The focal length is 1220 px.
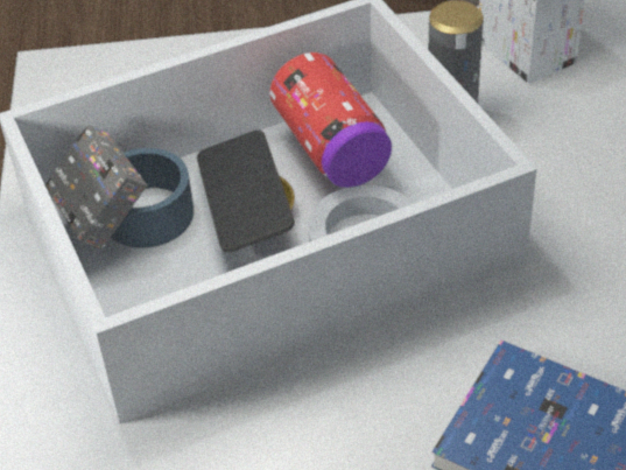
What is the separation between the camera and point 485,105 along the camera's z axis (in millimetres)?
1305

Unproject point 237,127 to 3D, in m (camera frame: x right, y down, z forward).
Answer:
(-0.079, -0.112, 1.273)

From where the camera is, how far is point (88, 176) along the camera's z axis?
1.131 metres

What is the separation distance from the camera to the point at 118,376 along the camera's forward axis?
0.995 m

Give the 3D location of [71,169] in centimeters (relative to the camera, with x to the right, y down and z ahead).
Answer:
(-22.8, -6.2, 114.9)

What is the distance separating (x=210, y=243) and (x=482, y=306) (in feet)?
0.870

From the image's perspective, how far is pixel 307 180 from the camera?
123.3 cm

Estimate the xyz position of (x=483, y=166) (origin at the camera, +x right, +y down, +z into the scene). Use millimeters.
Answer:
(156, -63, 1129)

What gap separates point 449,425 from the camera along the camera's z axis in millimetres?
997

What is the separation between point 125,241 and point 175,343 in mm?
205

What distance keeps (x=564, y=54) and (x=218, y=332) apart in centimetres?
54.3

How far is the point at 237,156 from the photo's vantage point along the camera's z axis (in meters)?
1.211

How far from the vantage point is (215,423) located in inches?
40.66

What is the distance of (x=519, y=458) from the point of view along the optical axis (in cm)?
97.2

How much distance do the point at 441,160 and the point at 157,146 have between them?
11.27 inches

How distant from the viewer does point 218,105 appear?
4.073 feet

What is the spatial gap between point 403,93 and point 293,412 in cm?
37.4

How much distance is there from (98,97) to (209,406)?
32.6 centimetres
